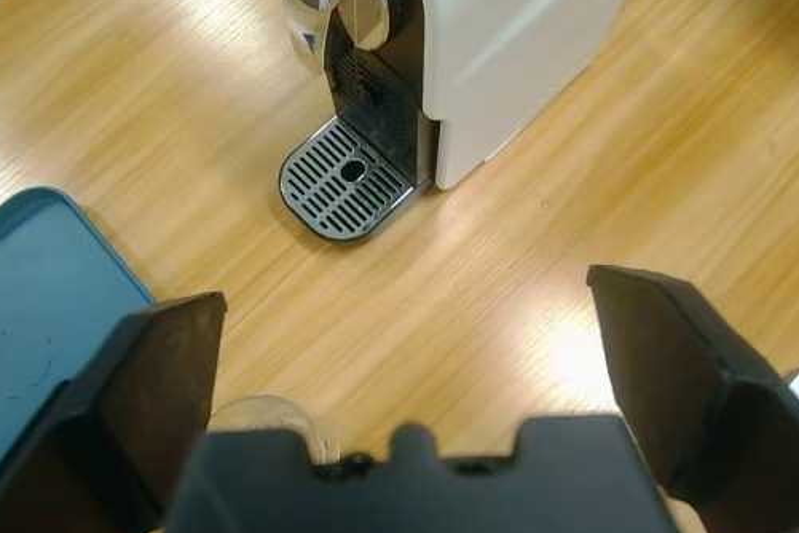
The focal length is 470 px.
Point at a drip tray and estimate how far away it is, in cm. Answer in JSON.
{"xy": [337, 184], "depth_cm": 34.1}
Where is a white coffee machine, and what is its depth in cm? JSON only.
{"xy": [447, 24], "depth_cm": 20.0}
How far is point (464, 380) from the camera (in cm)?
33.7
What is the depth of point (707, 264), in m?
0.352
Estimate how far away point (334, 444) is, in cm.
33.0
